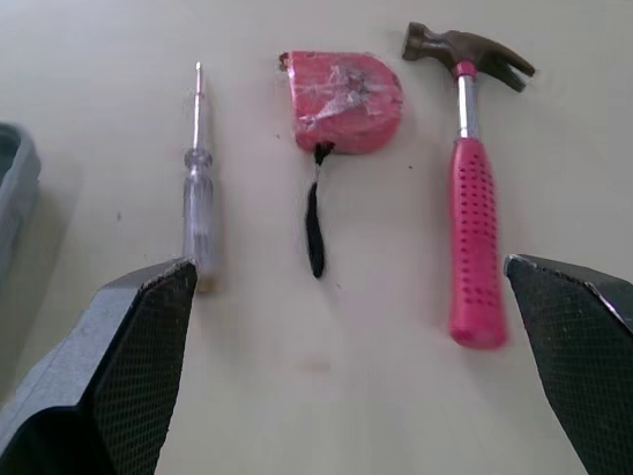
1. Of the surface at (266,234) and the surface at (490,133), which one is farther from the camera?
surface at (490,133)
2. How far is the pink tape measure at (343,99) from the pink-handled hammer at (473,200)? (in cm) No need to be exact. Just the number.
8
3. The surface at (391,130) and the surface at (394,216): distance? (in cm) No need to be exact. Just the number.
4
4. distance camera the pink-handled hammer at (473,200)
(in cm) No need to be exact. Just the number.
20
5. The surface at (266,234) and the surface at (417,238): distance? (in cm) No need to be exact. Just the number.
7
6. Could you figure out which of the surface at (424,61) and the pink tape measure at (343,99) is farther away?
surface at (424,61)
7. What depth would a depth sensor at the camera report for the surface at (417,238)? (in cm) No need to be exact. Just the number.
21
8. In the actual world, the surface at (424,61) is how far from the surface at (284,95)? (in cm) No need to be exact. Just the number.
8
